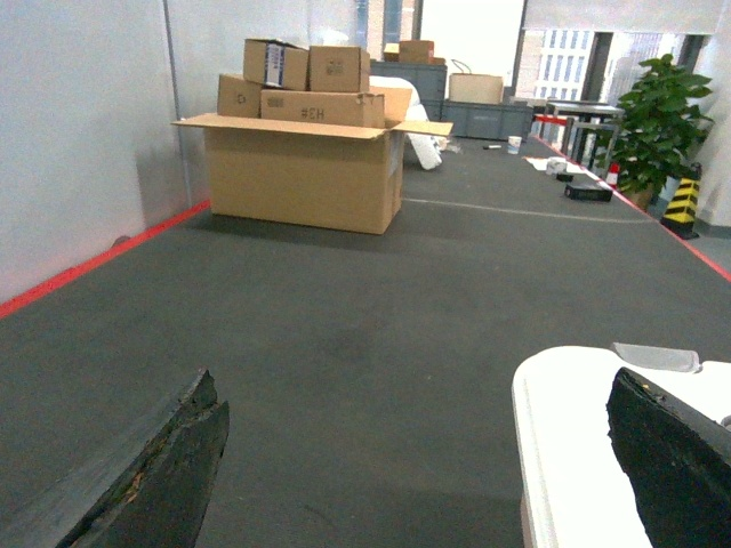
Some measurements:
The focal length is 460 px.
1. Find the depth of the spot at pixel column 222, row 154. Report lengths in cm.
111.7 centimeters
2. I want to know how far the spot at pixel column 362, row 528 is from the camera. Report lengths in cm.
41.3 centimeters
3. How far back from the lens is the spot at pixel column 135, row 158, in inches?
40.9 inches
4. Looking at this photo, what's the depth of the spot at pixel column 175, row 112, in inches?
45.7 inches
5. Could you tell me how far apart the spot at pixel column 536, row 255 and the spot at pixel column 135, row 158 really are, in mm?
948 millimeters
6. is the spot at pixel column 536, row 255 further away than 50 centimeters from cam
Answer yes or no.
yes
